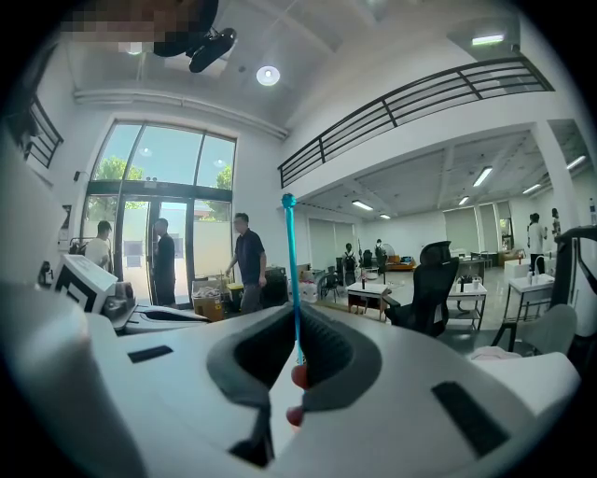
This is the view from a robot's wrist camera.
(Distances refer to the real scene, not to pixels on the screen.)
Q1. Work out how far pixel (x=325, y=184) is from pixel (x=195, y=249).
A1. It's about 2.870 meters.

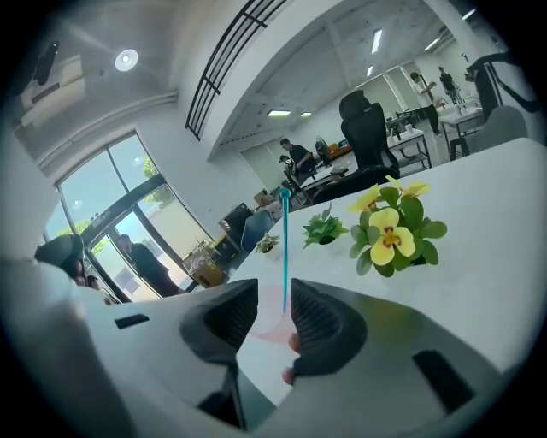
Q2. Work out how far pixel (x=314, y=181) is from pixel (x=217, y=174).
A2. It's about 2.471 meters.

